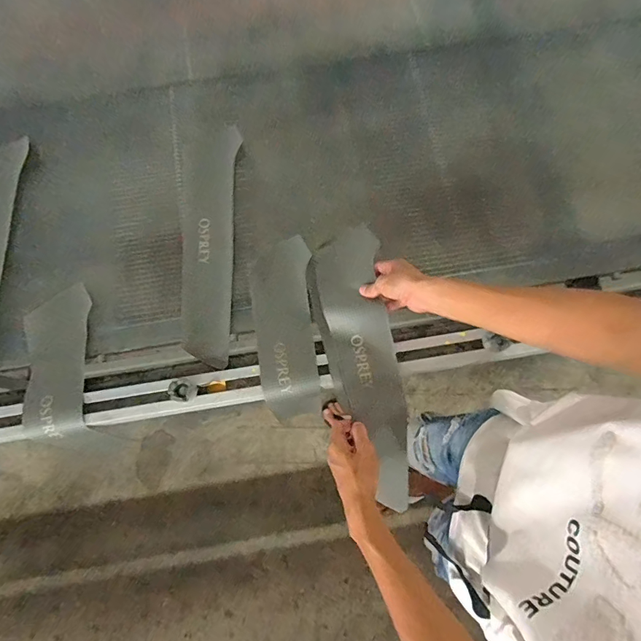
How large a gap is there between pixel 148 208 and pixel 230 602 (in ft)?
3.858

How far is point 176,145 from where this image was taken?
790mm

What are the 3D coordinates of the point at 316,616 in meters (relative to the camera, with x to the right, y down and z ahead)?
(-0.013, 0.912, 1.222)

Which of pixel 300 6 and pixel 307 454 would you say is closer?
pixel 300 6

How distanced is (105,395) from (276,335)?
28.5 cm

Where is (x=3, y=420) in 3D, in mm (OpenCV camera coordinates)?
(-495, 156, 628)

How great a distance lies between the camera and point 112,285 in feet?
2.396

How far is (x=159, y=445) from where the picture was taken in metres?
1.354

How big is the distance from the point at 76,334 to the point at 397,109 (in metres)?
0.724

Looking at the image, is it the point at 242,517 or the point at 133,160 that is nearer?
the point at 133,160

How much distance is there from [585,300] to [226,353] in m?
0.505

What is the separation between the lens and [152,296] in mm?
722

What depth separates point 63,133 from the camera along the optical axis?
0.779m

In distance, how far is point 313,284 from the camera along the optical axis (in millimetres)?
682

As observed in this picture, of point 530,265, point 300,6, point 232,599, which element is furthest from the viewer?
point 232,599

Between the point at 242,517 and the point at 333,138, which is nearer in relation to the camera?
the point at 333,138

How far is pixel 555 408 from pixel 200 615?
1275 mm

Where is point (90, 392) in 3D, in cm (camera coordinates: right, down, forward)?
(-36.3, 11.5, 63.9)

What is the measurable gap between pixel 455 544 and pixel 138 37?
1.127m

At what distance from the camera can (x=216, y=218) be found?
0.756 m

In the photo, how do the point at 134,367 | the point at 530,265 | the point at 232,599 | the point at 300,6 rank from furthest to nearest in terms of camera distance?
the point at 232,599 > the point at 300,6 > the point at 530,265 > the point at 134,367

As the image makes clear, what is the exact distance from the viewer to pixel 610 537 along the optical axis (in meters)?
0.304

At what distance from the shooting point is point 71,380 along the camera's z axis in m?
0.659
